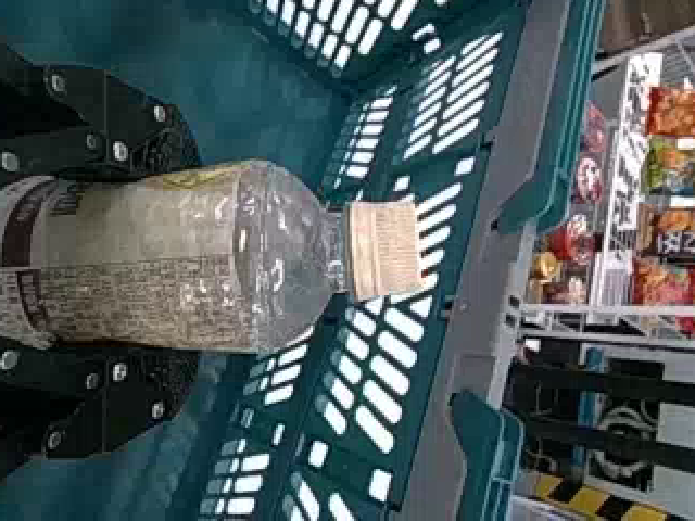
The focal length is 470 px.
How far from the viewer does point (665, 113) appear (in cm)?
118.7

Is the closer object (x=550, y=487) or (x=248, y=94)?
(x=248, y=94)

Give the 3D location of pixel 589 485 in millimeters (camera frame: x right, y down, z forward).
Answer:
(935, 868, 1766)

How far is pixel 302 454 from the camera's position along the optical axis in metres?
0.270

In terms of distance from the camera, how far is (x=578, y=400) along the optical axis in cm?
189.2

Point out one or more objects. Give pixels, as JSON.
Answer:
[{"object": "beige-capped bottle", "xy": [159, 261]}]

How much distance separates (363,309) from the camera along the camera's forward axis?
277 millimetres

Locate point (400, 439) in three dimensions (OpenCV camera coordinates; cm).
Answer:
(2.4, 8.1, 21.3)

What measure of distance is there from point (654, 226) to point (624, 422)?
3.269ft

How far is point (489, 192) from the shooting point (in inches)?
9.03

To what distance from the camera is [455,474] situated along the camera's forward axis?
181 mm

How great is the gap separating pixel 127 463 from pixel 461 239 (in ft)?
0.872

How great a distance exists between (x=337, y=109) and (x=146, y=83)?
0.162 metres

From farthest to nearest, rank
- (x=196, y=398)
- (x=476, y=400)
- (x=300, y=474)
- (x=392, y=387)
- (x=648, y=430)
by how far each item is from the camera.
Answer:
(x=648, y=430)
(x=196, y=398)
(x=300, y=474)
(x=392, y=387)
(x=476, y=400)

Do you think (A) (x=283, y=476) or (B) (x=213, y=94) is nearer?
(A) (x=283, y=476)

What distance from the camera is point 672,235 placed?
3.633 feet

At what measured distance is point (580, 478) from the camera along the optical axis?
5.893ft

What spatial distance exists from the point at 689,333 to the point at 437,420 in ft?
3.799
